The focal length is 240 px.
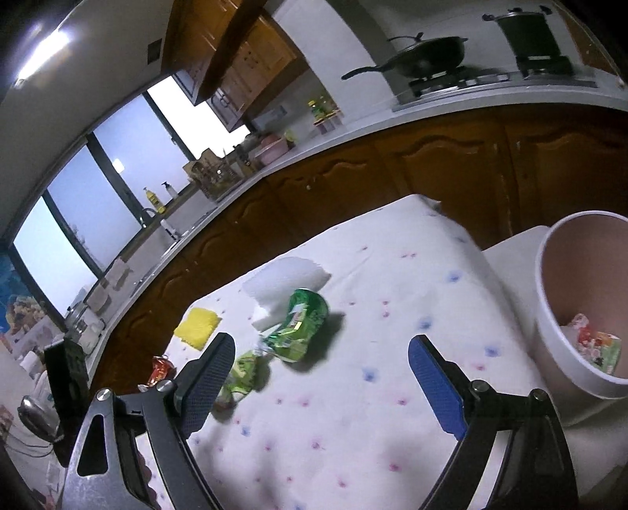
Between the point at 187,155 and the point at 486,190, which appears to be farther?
the point at 187,155

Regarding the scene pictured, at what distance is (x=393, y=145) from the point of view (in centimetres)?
70.4

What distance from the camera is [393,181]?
0.82 m

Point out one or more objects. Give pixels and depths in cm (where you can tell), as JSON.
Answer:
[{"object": "green can", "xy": [303, 326], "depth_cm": 25.8}, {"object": "pink bin", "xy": [565, 313]}]

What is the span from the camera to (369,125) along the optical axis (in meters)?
0.70

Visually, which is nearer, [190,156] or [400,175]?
[400,175]

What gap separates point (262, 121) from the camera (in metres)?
1.88

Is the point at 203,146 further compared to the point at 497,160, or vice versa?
the point at 203,146

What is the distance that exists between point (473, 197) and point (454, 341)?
644mm

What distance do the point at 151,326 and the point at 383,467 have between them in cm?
149.1

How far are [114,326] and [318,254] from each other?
1413mm

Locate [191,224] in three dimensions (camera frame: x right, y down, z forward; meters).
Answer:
(-0.978, -0.347, 1.650)

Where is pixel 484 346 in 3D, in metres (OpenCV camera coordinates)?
(0.142, 0.066, 0.163)

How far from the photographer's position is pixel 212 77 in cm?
122.5

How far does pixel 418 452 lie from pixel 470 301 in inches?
5.78

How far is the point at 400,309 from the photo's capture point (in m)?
0.25

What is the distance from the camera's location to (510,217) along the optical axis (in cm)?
56.3

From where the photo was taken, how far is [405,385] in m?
0.18
